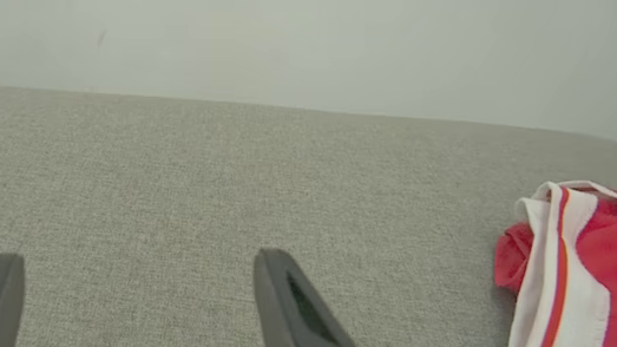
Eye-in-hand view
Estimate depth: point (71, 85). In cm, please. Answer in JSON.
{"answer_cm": 60.1}

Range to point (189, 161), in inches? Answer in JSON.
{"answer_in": 13.4}

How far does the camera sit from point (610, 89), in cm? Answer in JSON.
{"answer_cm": 66.2}

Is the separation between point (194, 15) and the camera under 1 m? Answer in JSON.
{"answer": true}

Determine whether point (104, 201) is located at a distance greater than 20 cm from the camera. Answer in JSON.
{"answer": true}

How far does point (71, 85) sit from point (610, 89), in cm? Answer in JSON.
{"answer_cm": 54.5}

